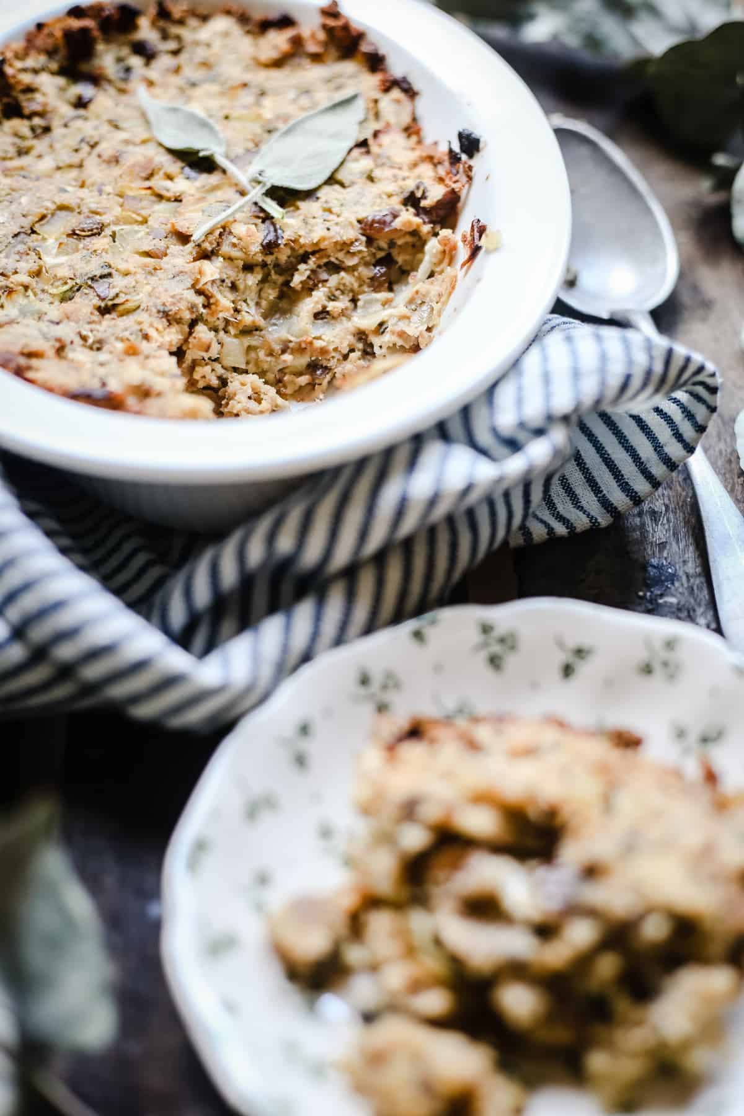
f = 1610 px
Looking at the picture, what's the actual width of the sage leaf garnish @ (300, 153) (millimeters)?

20 mm.

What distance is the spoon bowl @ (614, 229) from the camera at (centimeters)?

51.1 cm.

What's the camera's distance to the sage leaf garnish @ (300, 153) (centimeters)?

46.9 cm.

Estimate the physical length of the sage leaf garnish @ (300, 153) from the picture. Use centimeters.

6.3 cm.

